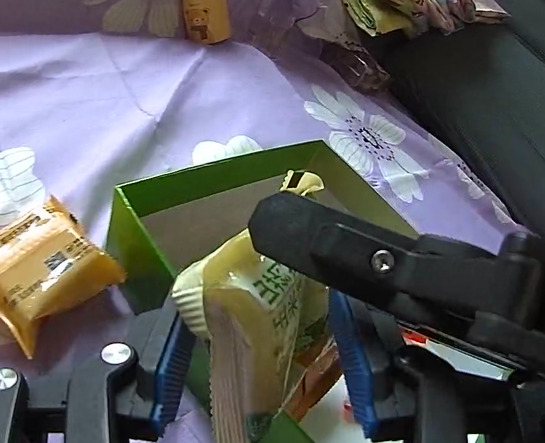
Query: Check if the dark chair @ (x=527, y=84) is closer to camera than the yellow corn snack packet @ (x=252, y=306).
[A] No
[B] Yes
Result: A
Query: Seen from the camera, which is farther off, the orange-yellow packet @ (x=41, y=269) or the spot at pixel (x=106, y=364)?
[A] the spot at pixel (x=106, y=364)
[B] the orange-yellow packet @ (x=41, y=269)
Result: B
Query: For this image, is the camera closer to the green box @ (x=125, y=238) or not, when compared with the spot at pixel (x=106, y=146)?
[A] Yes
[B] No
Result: A
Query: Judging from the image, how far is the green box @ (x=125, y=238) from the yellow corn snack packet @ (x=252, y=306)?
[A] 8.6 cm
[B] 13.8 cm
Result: B
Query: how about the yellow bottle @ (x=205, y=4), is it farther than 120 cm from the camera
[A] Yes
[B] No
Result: B
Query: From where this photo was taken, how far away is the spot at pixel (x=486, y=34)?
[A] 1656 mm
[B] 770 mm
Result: B
